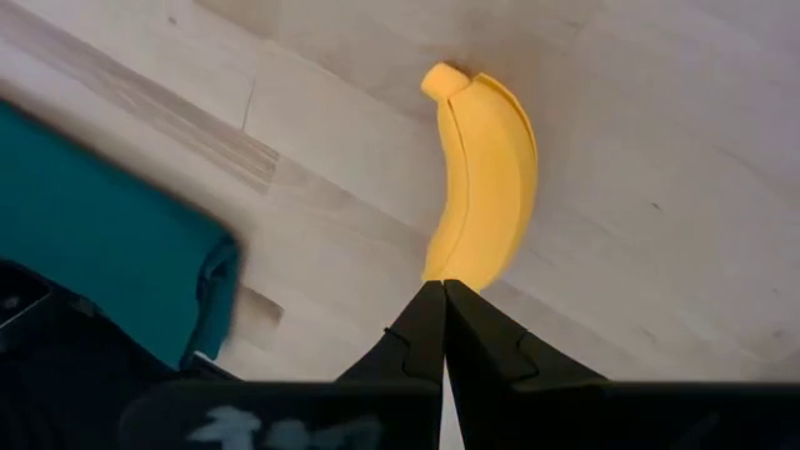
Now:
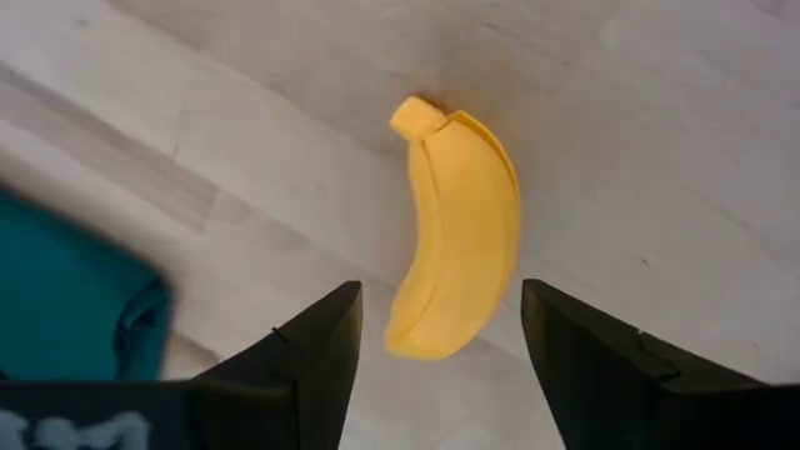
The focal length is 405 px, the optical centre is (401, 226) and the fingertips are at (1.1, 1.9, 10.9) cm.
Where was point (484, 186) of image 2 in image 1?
[502, 137]
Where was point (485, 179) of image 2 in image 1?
[503, 130]
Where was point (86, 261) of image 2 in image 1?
[173, 220]
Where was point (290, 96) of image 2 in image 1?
[338, 71]
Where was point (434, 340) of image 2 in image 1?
[464, 273]
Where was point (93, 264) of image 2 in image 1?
[178, 222]
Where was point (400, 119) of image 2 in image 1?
[429, 82]
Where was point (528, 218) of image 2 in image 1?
[547, 169]
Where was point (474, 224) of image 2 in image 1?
[495, 170]
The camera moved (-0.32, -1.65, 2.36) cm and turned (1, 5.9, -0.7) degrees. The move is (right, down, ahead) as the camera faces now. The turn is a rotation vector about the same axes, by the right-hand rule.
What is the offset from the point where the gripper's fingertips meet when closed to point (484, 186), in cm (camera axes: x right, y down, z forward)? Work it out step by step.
Same point in image 1: (502, 137)
Lens distortion: small
Corrected for the turn = (502, 137) rotated by (-1, -5.9, 0.7) degrees = (459, 147)
Disparity in y = 147 - 186 = -39 px
Pixels from centre = 147 - 226 = -79 px
Depth = (focal length * move down - pixels from centre * move ahead) / disparity = (405 * (-1.65) - (-79) * 2.36) / (-39) = (-668.25 - (-186.44)) / (-39) = -481.81 / (-39) = 12.4 cm
Right of the camera = (x - centre x) * depth / focal length = (484 - 401) * 12.4 / 405 = 2.5 cm
Down from the camera = (y - centre y) * depth / focal length = (186 - 226) * 12.4 / 405 = -1.2 cm
Offset = (right, down, depth) - fingertips = (2.5, -1.2, 12.4) - (1.1, 1.9, 10.9) = (1.4, -3.1, 1.5) cm
Is that point where the fingertips would close? no
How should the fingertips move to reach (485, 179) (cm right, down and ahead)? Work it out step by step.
Same point in image 1: (503, 130)
Lens distortion: small
Corrected for the turn = (503, 130) rotated by (-1, -5.9, 0.7) degrees = (460, 140)
Disparity in y = 140 - 179 = -39 px
Pixels from centre = 140 - 226 = -86 px
Depth = (focal length * move down - pixels from centre * move ahead) / disparity = (405 * (-1.65) - (-86) * 2.36) / (-39) = (-668.25 - (-202.96)) / (-39) = -465.29 / (-39) = 11.9 cm
Right of the camera = (x - centre x) * depth / focal length = (485 - 401) * 11.9 / 405 = 2.5 cm
Down from the camera = (y - centre y) * depth / focal length = (179 - 226) * 11.9 / 405 = -1.4 cm
Offset = (right, down, depth) - fingertips = (2.5, -1.4, 11.9) - (1.1, 1.9, 10.9) = (1.4, -3.3, 1.0) cm
Is that point where the fingertips would close? no
